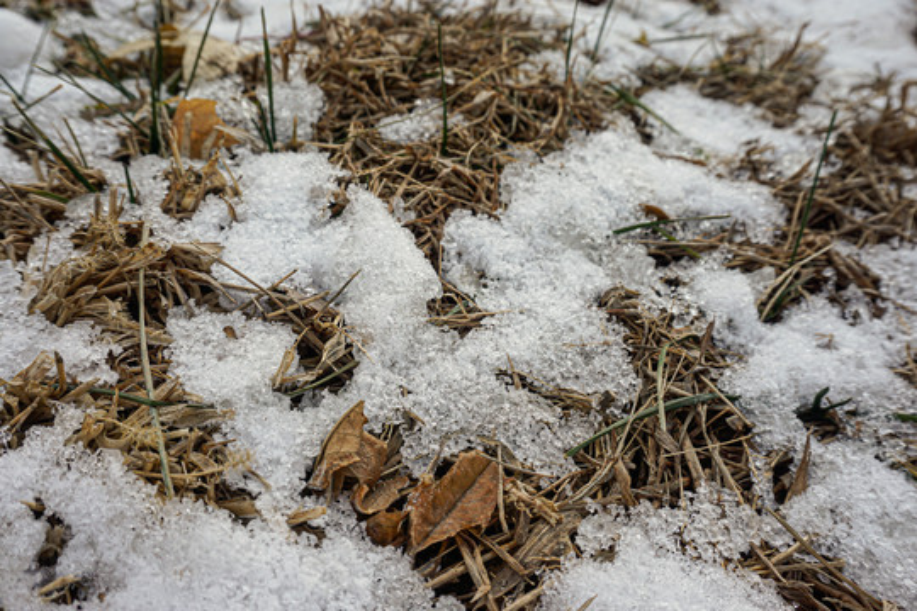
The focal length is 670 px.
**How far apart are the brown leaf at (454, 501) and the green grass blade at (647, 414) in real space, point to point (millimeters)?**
78

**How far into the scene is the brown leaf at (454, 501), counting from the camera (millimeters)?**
214

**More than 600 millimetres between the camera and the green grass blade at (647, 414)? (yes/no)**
no

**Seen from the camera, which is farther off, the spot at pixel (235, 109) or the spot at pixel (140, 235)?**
spot at pixel (235, 109)

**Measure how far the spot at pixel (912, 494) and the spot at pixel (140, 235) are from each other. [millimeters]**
299

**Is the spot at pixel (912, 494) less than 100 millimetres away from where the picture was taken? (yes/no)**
no

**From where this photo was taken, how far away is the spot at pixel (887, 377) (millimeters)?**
264

